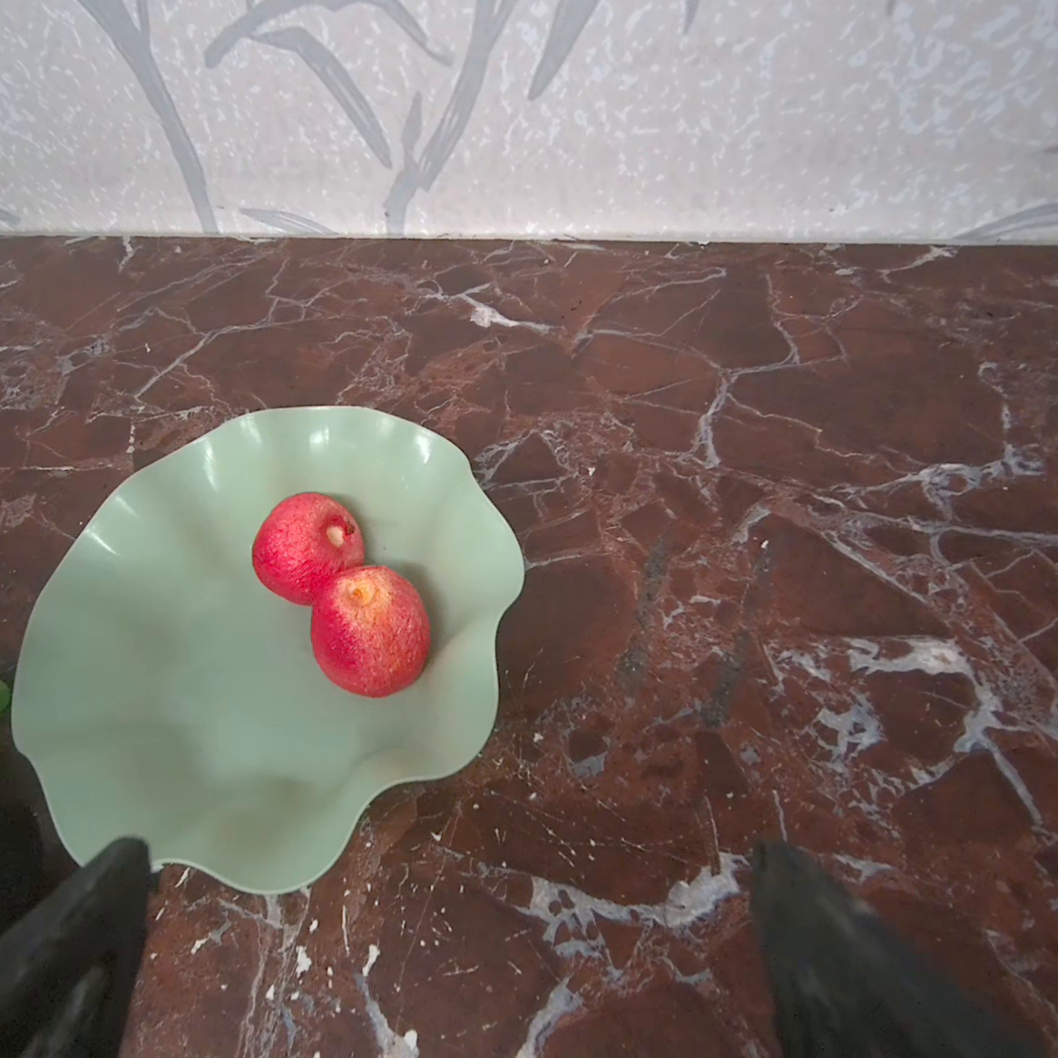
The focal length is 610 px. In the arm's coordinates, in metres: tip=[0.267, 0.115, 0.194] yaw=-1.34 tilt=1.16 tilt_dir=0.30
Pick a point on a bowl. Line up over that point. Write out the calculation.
Bowl: pixel (189, 734)
Where the gripper would land: (506, 977)
Gap right in the picture ≈ -0.148 m
Gap up in the picture ≈ 0.094 m
Picture right, in the arm's axes = (cos(yaw), sin(yaw)) = (cos(-1.34), sin(-1.34)) = (0.229, -0.973)
Picture up, in the arm's axes = (-sin(yaw), cos(yaw)) = (0.973, 0.229)
Move = gap right × picture right + gap up × picture up = -0.148 × (0.229, -0.973) + 0.094 × (0.973, 0.229) = (0.058, 0.166) m
Target = tip + move = (0.267, 0.115) + (0.058, 0.166) = (0.325, 0.281) m
Length of the move = √(0.058² + 0.166²) = 0.176 m
Lined up to begin with (within 0.02 m)? 0.176 ≥ 0.02, so no
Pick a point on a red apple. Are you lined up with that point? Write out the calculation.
Red apple: pixel (370, 617)
Where the gripper would land: (506, 977)
Gap right in the picture ≈ -0.050 m
Gap up in the picture ≈ 0.122 m
Picture right, in the arm's axes = (cos(yaw), sin(yaw)) = (cos(-1.34), sin(-1.34)) = (0.229, -0.973)
Picture up, in the arm's axes = (-sin(yaw), cos(yaw)) = (0.973, 0.229)
Move = gap right × picture right + gap up × picture up = -0.050 × (0.229, -0.973) + 0.122 × (0.973, 0.229) = (0.107, 0.077) m
Target = tip + move = (0.267, 0.115) + (0.107, 0.077) = (0.374, 0.192) m
Length of the move = √(0.107² + 0.077²) = 0.132 m
Lined up (within 0.02 m)? 0.132 ≥ 0.02, so no
